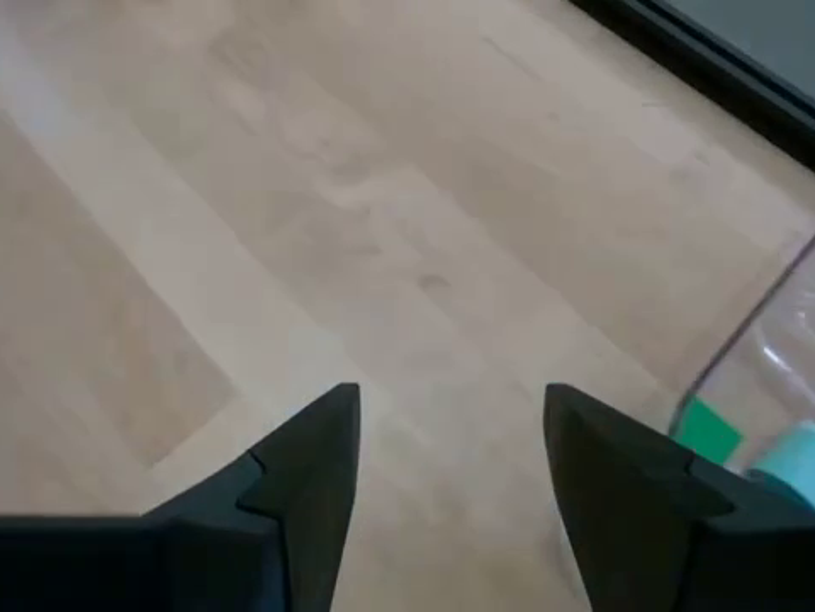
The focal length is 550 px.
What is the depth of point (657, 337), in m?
0.26
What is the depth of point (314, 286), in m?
0.26
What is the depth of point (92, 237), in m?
0.27
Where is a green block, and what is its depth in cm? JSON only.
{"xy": [705, 432], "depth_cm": 21.4}
